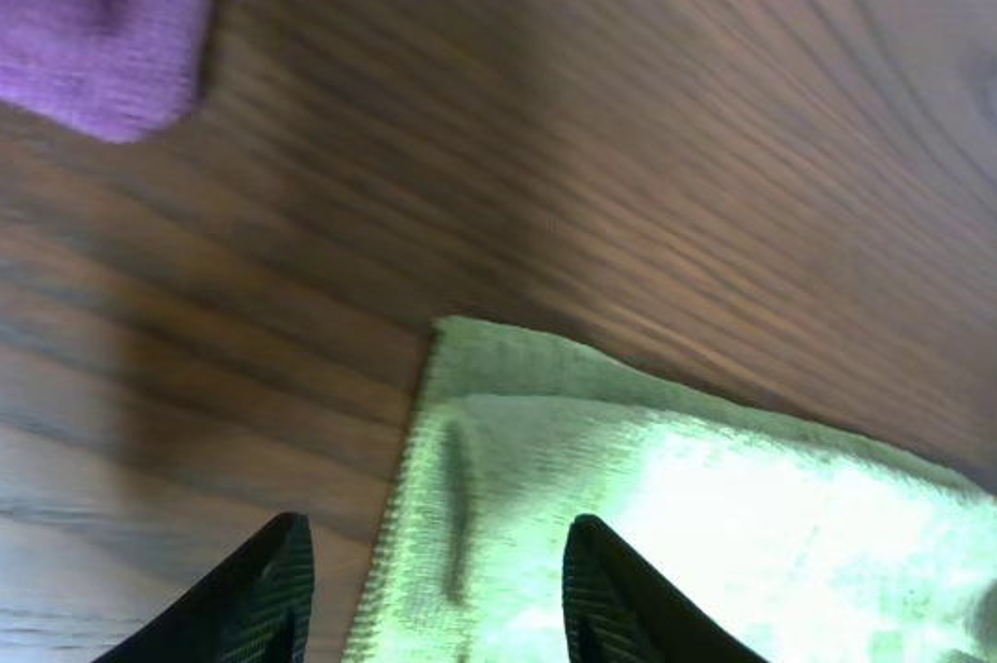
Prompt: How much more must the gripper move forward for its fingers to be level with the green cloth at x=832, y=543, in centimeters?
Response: 8.4 cm from the fingertips.

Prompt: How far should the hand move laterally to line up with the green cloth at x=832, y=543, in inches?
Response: Just about 5.5 in right.

